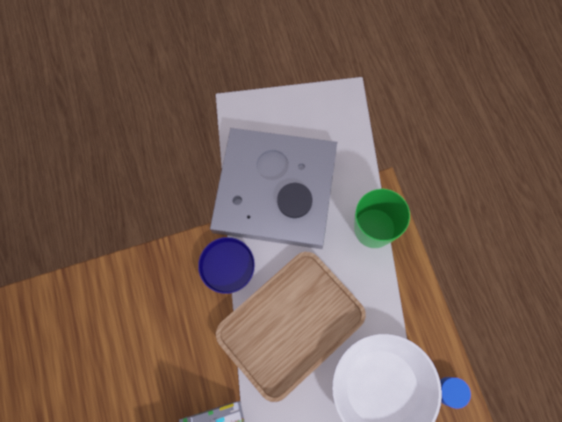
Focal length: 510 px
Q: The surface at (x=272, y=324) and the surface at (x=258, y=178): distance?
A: 18.2 cm
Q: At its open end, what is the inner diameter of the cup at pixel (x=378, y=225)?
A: 6.0 cm
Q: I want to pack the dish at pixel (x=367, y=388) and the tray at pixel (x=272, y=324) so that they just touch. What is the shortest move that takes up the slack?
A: 1.6 cm
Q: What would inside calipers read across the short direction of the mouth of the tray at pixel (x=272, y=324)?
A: 10.3 cm
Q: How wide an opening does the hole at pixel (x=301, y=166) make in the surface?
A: 0.9 cm
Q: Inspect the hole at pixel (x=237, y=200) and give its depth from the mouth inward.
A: 1.4 cm
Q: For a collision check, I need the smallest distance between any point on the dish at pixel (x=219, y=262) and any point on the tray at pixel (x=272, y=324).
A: 1.4 cm
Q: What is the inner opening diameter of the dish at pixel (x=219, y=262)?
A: 6.7 cm
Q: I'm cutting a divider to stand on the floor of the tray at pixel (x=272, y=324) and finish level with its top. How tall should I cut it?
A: 1.3 cm
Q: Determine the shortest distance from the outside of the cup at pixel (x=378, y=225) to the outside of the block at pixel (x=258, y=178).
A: 3.3 cm
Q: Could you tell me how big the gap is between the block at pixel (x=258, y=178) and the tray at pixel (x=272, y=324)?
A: 0.9 cm
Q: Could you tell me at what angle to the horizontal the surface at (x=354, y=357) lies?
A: 63 degrees
